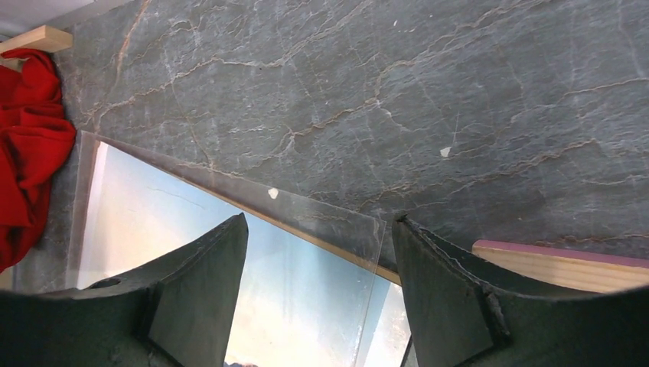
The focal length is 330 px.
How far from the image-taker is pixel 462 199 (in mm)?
139

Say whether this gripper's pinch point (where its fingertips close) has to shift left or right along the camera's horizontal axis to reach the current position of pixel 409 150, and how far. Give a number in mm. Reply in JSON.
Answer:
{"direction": "right", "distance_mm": 41}

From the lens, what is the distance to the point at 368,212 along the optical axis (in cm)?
16.1

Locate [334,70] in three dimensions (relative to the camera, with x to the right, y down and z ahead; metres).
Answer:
(0.006, -0.060, 0.173)

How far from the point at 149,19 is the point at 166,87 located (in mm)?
64

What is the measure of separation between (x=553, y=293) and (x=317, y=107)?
0.455 feet

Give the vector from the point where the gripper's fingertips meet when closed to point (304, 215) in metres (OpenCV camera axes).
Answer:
(-0.009, 0.000, 0.031)

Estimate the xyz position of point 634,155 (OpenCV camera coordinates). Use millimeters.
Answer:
(105, -10, 111)

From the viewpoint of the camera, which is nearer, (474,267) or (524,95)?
(474,267)

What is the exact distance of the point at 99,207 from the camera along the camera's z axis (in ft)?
0.96

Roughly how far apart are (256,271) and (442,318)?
130mm

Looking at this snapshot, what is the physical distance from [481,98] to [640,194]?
0.06 meters

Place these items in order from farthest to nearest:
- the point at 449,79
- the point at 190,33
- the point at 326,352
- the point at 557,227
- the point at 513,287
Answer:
the point at 190,33
the point at 326,352
the point at 449,79
the point at 557,227
the point at 513,287

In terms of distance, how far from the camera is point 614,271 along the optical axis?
0.324 ft

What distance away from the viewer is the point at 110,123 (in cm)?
29.1

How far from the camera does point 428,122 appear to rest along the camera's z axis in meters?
0.15

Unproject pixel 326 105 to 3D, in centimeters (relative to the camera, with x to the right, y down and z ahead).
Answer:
(0.2, -4.2, 17.5)

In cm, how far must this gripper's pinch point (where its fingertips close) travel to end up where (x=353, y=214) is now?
2.3

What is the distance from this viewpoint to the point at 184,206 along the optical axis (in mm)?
232

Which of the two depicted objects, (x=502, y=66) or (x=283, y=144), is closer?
(x=502, y=66)

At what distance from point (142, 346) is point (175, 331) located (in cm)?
1.4

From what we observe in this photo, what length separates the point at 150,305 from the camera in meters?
0.07

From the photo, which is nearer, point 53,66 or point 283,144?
point 283,144

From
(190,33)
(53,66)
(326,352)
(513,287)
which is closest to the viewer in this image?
(513,287)

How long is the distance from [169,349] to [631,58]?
165mm

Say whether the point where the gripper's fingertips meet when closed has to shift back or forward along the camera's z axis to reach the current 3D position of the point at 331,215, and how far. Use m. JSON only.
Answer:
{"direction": "forward", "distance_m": 0.023}

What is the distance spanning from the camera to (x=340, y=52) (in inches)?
6.73
